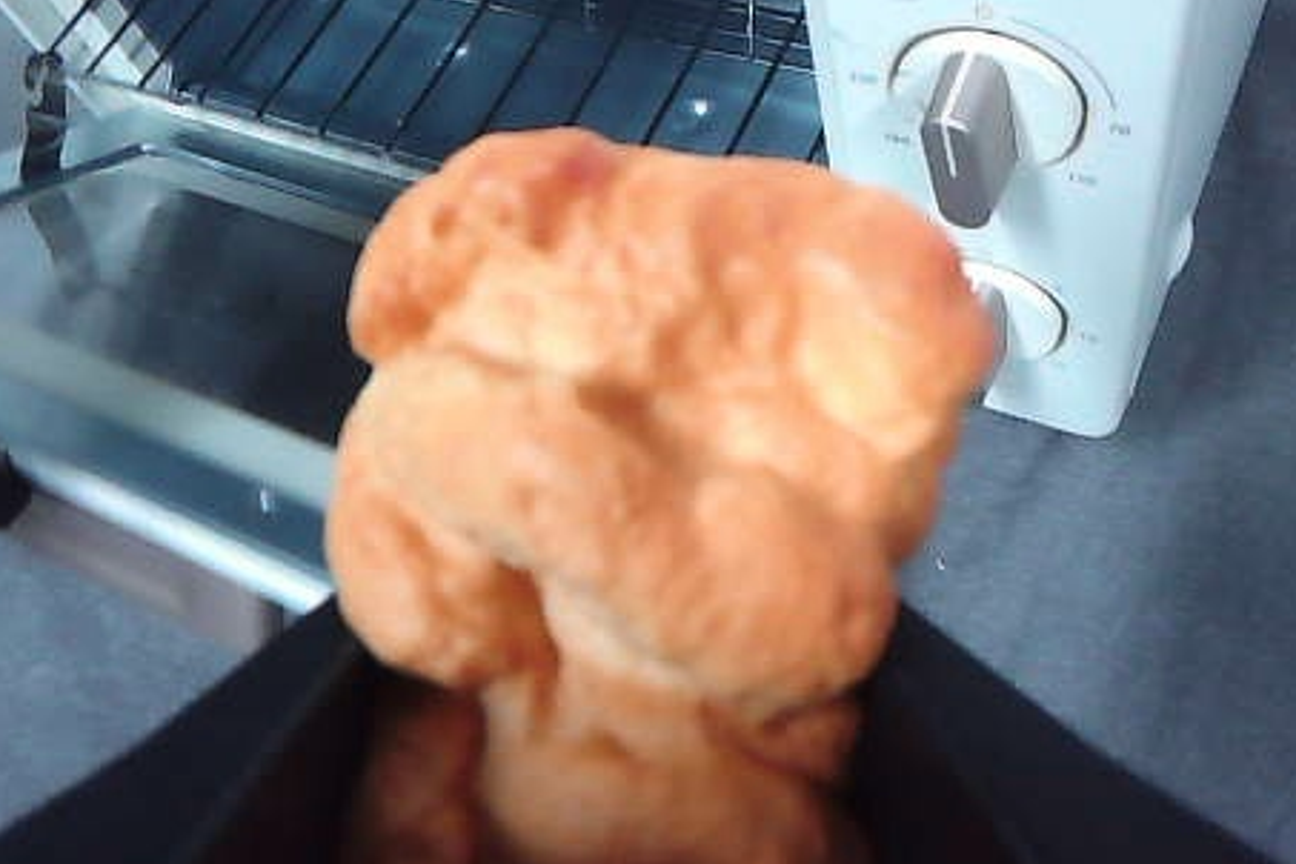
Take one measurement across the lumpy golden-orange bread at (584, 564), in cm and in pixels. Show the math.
True size ≈ 4.2 cm
Edges: (326, 538), (892, 597)
Size in pixels = √((892 − 326)² + (597 − 538)²) = 569 px
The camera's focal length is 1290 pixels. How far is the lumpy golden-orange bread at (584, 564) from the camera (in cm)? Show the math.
Distance = focal length × true size ÷ size in pixels = 1290 × 4.2 ÷ 569 = 9.5 cm
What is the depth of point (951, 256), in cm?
9.8
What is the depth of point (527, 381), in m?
0.091
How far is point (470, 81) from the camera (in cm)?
46.5
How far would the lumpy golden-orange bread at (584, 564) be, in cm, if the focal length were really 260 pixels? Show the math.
Distance = focal length × true size ÷ size in pixels = 260 × 4.2 ÷ 569 = 1.9 cm
